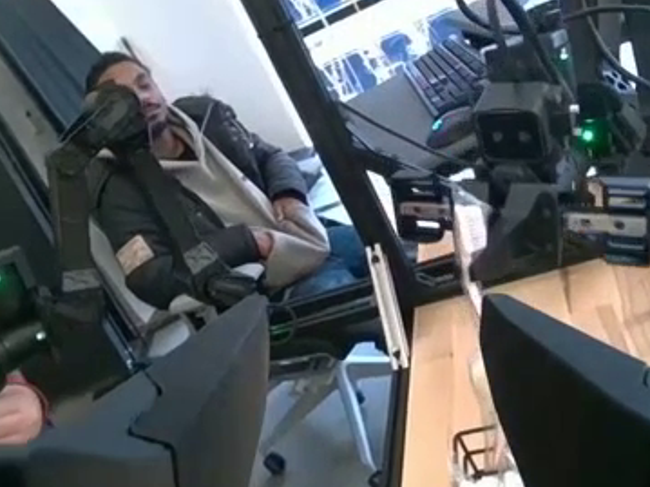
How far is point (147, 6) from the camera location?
10.053 ft

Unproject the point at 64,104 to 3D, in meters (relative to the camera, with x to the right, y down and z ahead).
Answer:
(-1.099, -0.590, 2.436)

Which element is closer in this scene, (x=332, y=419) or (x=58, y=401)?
(x=332, y=419)

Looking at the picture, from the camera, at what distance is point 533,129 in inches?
15.13

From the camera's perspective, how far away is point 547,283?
2.263 ft

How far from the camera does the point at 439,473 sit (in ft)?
1.794

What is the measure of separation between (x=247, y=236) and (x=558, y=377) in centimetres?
139.6

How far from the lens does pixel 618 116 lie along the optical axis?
47.1cm

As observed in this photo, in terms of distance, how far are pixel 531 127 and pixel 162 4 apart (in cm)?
311.2

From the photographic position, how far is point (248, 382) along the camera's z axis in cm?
8.8

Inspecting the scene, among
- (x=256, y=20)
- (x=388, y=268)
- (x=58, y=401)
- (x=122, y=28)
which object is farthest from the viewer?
(x=122, y=28)

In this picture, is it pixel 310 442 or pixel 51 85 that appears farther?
pixel 51 85

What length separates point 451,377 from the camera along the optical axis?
0.639 m

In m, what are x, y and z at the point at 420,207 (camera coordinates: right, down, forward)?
(0.075, -0.029, 0.456)

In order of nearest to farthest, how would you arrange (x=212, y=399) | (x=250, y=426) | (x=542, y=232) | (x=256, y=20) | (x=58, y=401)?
1. (x=212, y=399)
2. (x=250, y=426)
3. (x=542, y=232)
4. (x=256, y=20)
5. (x=58, y=401)

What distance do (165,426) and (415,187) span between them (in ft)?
1.338

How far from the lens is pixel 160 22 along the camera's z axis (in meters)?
3.100

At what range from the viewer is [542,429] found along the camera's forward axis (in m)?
0.084

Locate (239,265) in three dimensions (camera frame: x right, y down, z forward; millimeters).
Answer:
(-205, 51, 1423)

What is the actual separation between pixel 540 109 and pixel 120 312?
2781 mm

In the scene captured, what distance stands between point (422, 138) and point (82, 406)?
7.425 ft

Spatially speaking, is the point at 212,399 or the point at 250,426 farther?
the point at 250,426

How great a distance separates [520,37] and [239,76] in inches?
117.47
